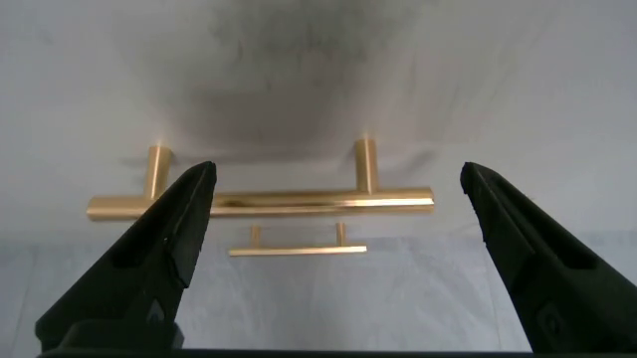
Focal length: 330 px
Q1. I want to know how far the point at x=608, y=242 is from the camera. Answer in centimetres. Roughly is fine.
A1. It's 52cm away.

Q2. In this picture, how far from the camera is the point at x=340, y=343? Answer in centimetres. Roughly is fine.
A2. 49cm or so.

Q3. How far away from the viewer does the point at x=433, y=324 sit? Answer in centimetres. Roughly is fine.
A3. About 49cm.

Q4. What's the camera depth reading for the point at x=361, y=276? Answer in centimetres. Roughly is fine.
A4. Estimated at 51cm.

